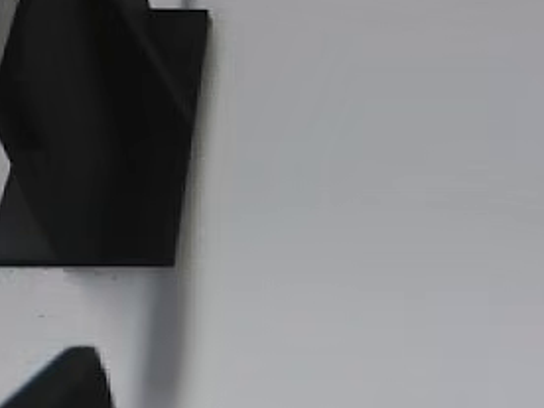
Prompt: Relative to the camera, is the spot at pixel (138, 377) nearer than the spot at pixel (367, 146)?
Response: Yes

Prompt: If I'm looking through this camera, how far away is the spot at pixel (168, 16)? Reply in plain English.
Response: The estimated depth of the spot at pixel (168, 16) from the camera is 49.5 cm.

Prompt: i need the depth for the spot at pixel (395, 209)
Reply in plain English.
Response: The distance between the lens and the spot at pixel (395, 209) is 41.6 cm.

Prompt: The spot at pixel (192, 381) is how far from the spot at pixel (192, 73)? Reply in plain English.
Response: Taking depth into account, the spot at pixel (192, 73) and the spot at pixel (192, 381) are 16.1 cm apart.

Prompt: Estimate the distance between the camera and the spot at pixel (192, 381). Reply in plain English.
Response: From the lens, the spot at pixel (192, 381) is about 37.6 cm away.

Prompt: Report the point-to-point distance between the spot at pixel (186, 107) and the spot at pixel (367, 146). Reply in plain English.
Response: Taking depth into account, the spot at pixel (186, 107) and the spot at pixel (367, 146) are 8.5 cm apart.

